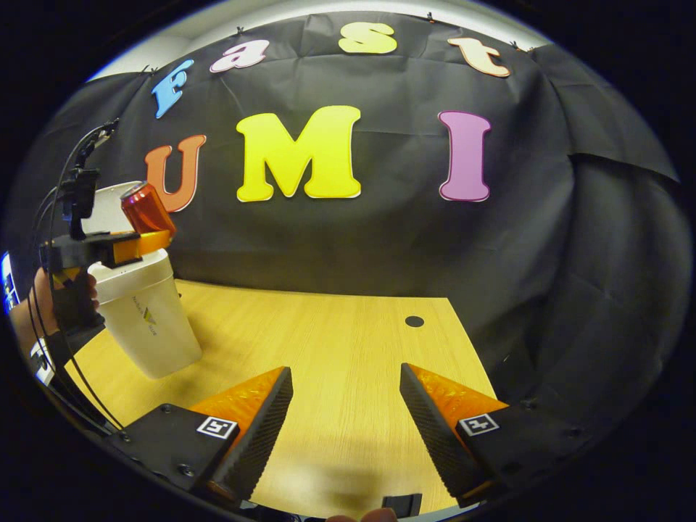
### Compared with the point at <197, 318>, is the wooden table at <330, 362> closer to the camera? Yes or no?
yes

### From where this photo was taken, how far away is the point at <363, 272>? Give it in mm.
around 675 mm

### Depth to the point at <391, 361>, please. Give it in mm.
around 461 mm

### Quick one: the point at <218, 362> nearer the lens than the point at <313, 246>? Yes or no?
yes

